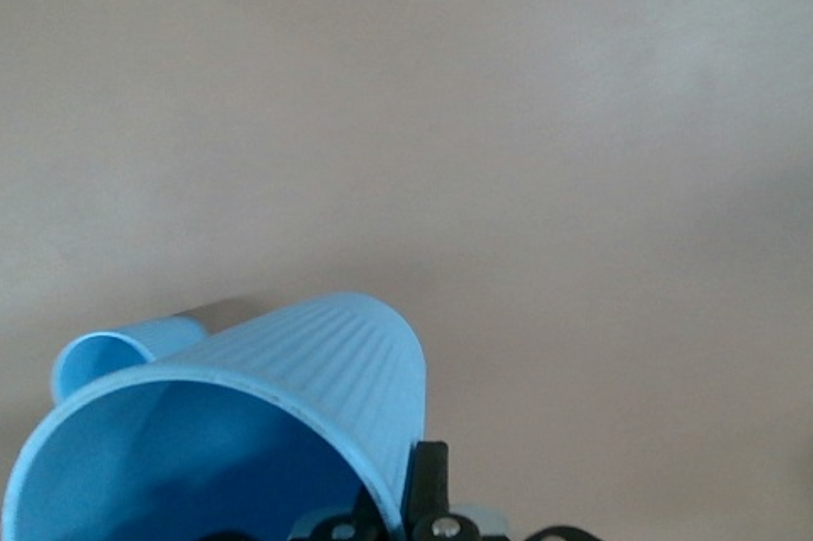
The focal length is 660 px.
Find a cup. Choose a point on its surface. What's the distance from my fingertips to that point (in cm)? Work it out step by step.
Where the fingertips would meet: pixel (409, 476), depth ≈ 16.4 cm
Cup: pixel (252, 430), depth ≈ 20.6 cm
Forward = object depth - fingertip depth = 20.6 - 16.4 = 4.2 cm
Right of the fingertips ≈ -5.3 cm
Down from the fingertips ≈ 0.1 cm
Distance = √(forward² + right² + down²) = √(4.2² + (-5.3)² + 0.1²) = 6.8 cm
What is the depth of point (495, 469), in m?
0.562
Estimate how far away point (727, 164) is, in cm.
51.4
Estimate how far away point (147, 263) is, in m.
0.556
